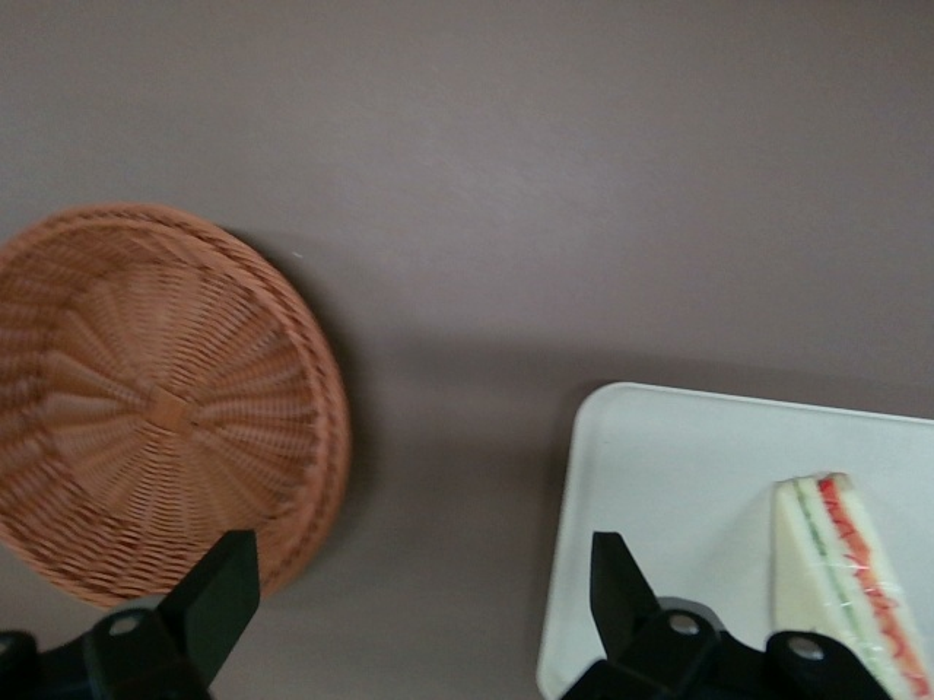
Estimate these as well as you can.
**To get my fingers lined up with the basket seen at (161, 401), which way and how far do I move sideways? I need it in centimeters. Format: JSON Positive means left.**
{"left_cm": 21.7}

**Question for the scene: gripper goes 60 cm ahead in its facing direction — is the basket seen at (161, 401) still beyond it? Format: JSON**
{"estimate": false}

